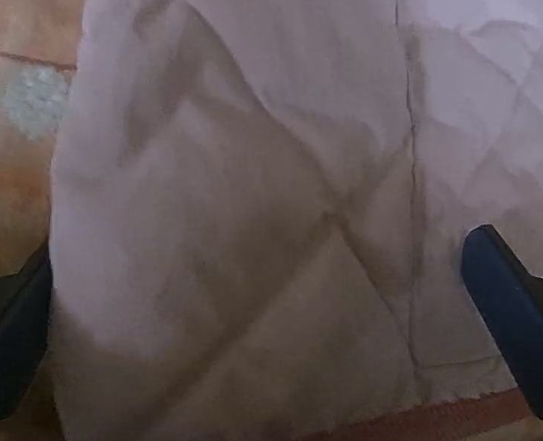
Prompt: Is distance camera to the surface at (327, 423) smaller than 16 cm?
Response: Yep.

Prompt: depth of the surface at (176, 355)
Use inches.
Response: About 3.6 in.

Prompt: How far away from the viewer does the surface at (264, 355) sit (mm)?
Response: About 96 mm.

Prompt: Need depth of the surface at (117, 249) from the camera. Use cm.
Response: I'd say 9.0 cm.

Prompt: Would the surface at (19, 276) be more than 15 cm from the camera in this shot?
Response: Nope.

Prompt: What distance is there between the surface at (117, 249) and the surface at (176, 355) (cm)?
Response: Approximately 2.4 cm.

